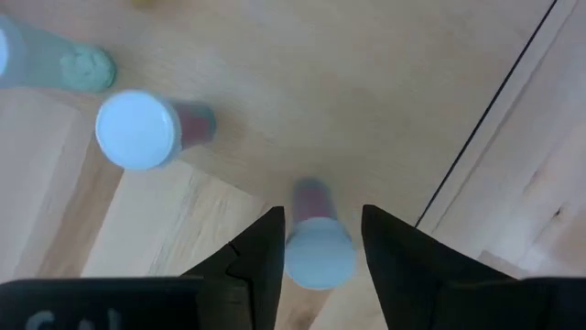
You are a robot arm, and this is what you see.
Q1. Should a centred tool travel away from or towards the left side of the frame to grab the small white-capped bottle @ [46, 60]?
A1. Towards

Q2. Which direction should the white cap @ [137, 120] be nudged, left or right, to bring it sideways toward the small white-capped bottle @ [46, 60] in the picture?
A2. Left

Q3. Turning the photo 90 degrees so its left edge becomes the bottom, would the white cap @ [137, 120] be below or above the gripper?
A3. Below

